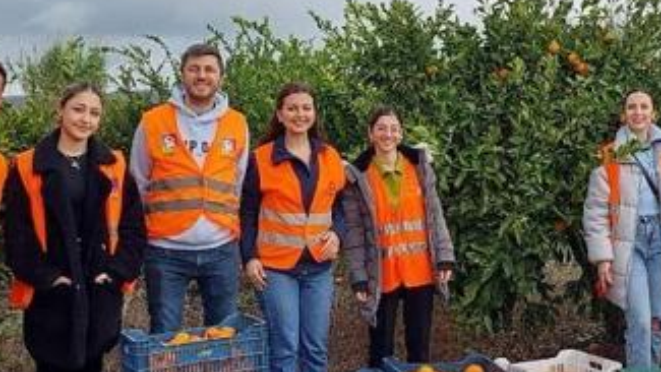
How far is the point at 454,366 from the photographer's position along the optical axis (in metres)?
5.13

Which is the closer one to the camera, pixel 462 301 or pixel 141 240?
pixel 141 240

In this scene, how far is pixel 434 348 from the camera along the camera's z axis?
22.7ft

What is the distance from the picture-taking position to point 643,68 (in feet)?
19.9

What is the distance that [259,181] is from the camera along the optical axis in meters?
5.09

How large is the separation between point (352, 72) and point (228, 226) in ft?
6.31

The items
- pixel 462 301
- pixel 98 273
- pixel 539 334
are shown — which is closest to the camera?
pixel 98 273

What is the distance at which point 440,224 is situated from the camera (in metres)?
5.30

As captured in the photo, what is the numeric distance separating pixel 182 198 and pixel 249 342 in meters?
0.82

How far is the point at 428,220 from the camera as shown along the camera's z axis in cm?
533

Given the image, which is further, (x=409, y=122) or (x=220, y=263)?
(x=409, y=122)

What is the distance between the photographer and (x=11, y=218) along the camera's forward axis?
4597mm

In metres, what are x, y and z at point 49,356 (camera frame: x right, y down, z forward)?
(-1.27, 0.78, 4.63)

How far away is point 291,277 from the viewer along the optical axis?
5135 millimetres

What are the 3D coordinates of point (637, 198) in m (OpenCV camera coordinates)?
(1.71, 0.07, 5.20)

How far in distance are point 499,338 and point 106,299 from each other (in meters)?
3.26

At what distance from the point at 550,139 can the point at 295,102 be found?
5.32 feet

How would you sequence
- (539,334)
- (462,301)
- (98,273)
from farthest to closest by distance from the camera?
(539,334) → (462,301) → (98,273)

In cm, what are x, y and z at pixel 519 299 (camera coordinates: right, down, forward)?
(126, 76, 627)

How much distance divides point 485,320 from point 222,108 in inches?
81.5

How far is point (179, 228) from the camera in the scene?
493cm

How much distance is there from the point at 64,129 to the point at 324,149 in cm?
129

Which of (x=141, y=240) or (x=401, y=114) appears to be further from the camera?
(x=401, y=114)
